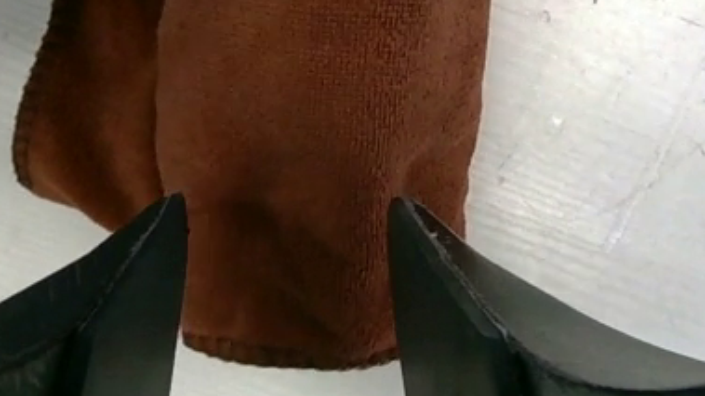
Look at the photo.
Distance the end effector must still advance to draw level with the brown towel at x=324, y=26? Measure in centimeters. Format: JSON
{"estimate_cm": 2.5}
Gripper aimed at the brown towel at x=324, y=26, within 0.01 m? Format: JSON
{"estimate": false}
